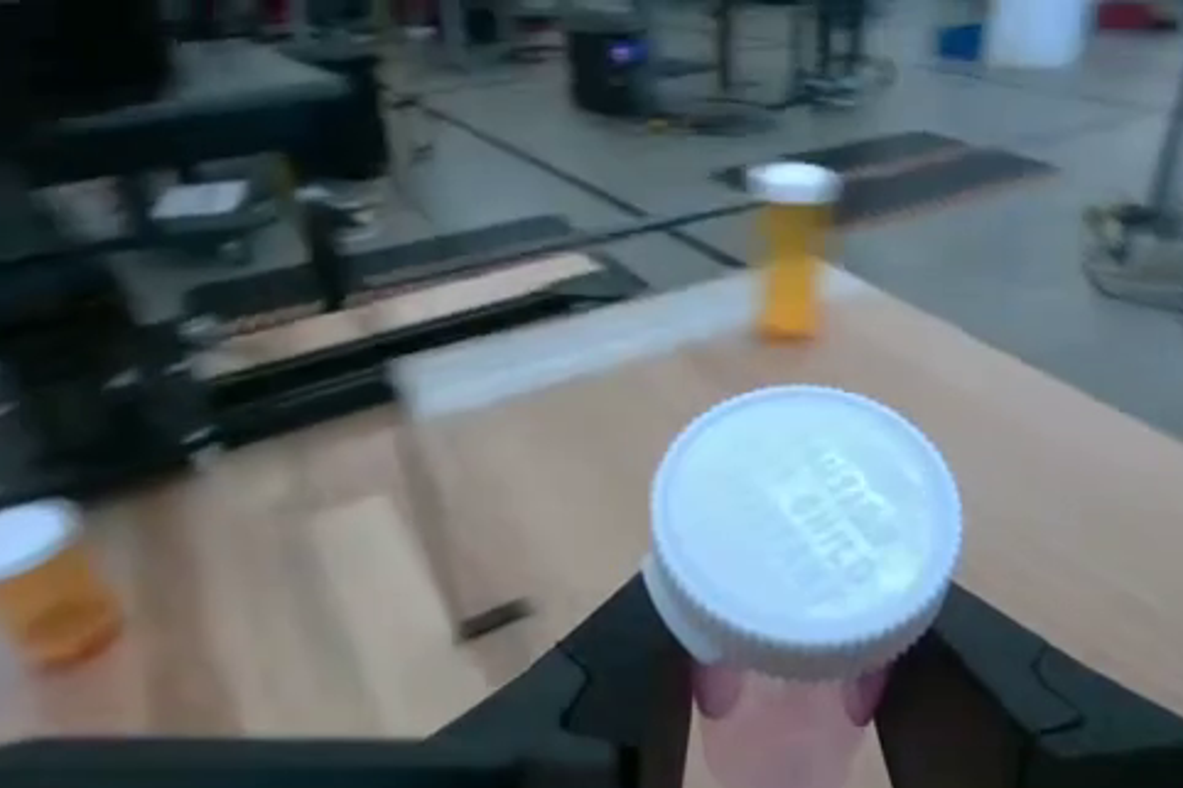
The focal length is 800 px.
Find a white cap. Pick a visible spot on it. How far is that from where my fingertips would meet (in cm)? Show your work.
Where the fingertips would meet: at (776, 580), depth ≈ 10.9 cm
White cap: at (803, 499), depth ≈ 6.7 cm
Forward = object depth − fingertip depth = 6.7 − 10.9 = -4.2 cm
Right of the fingertips ≈ -0.2 cm
Down from the fingertips ≈ -1.4 cm
Straight-line distance = √(forward² + right² + down²) = √((-4.2)² + (-0.2)² + (-1.4)²) = 4.4 cm
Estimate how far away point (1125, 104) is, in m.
4.631
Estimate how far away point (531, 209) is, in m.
3.422
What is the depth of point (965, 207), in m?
3.379
